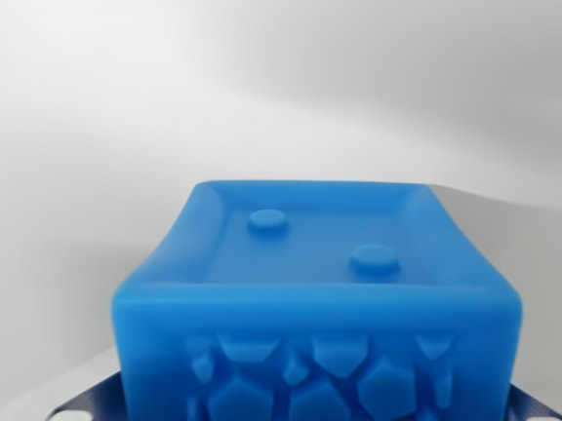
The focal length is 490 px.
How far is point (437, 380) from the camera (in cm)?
7.4
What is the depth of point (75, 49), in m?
0.106
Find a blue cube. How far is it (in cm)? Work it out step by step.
Position in the image: (291, 299)
Edge pixels: (113, 301), (519, 301)
Apparent span = 519 − 113 = 406 px
True span ≈ 5.7 cm
Depth = focal length × true span / apparent span = 490 × 5.7 / 406 = 6.9 cm
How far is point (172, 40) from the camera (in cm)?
10.5
